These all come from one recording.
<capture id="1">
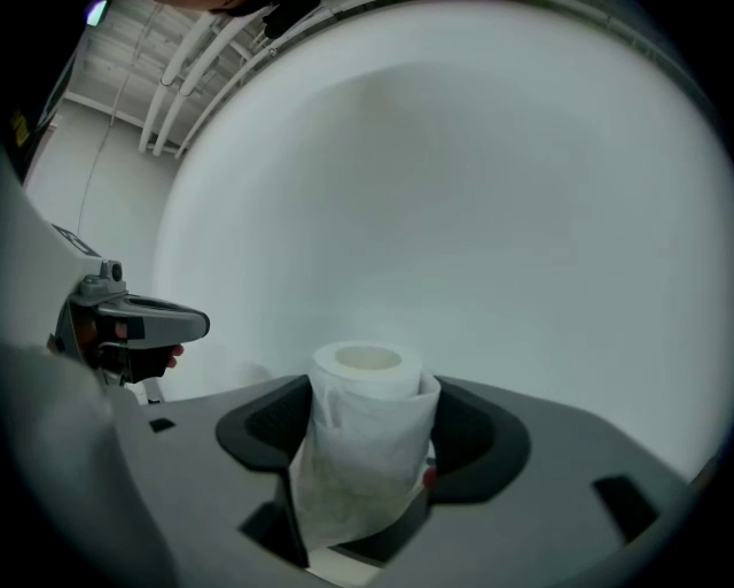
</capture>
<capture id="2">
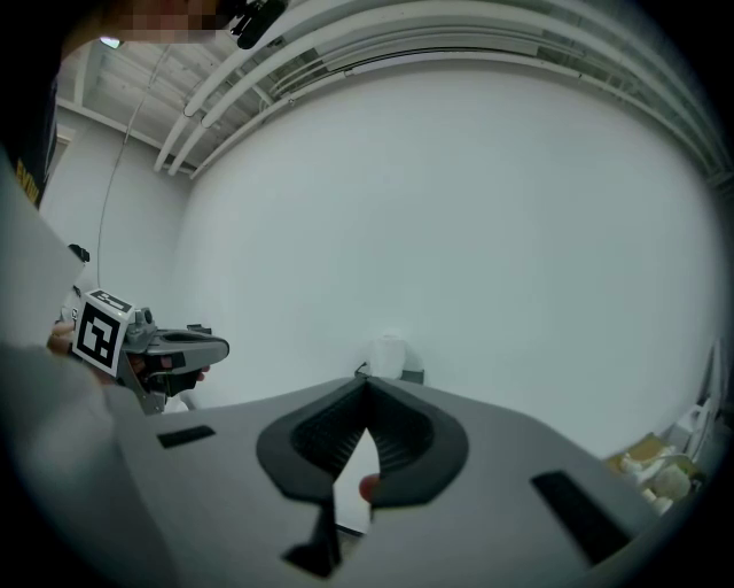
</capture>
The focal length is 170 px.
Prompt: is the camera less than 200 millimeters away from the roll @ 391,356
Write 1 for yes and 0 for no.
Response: 0

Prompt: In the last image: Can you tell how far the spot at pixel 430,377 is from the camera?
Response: around 423 millimeters

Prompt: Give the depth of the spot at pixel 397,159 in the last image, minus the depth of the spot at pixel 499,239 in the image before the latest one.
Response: 382 millimeters

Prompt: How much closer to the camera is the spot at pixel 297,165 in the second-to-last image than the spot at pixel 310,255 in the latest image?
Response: 381 millimeters

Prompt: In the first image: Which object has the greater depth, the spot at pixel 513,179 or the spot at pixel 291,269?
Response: the spot at pixel 291,269

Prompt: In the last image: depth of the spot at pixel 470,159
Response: around 416 millimeters

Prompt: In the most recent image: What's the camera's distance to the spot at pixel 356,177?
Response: around 538 millimeters

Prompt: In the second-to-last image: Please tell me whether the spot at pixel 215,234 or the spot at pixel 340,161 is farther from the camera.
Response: the spot at pixel 215,234

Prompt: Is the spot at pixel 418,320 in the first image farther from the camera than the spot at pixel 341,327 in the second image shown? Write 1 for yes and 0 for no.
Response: 0

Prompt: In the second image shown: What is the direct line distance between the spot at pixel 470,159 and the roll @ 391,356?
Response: around 629 millimeters

